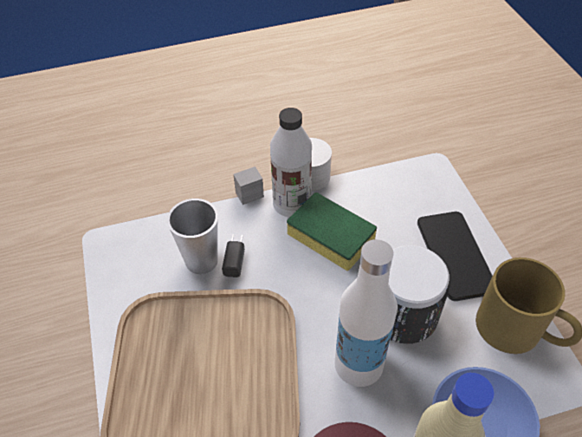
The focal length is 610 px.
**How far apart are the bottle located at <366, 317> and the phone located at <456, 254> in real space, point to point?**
278 mm

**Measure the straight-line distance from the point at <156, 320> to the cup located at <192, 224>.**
136 mm

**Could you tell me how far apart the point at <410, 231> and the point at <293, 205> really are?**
174 mm

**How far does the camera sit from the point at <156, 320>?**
788 mm

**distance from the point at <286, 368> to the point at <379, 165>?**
379 mm

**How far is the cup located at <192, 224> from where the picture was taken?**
826 mm

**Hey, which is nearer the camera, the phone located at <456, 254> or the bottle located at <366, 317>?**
the bottle

